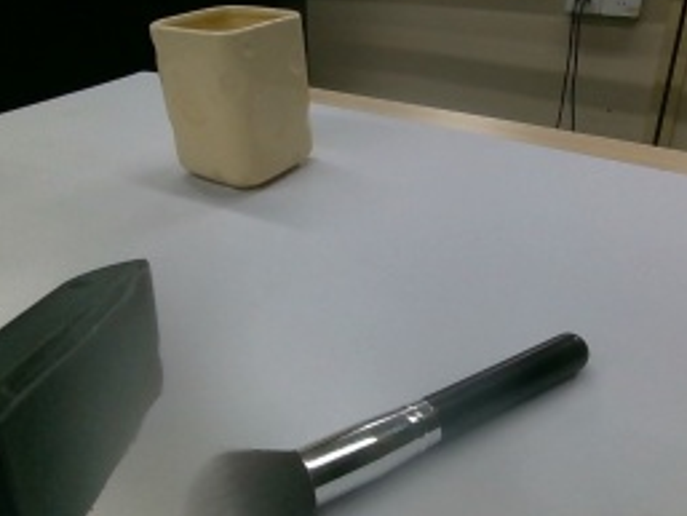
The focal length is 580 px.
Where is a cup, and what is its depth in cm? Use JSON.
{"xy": [228, 46], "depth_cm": 35.3}
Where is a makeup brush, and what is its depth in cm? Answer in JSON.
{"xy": [263, 487], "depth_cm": 17.6}
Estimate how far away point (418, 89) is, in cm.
168.1
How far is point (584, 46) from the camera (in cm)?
140.5
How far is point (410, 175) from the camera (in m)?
0.421
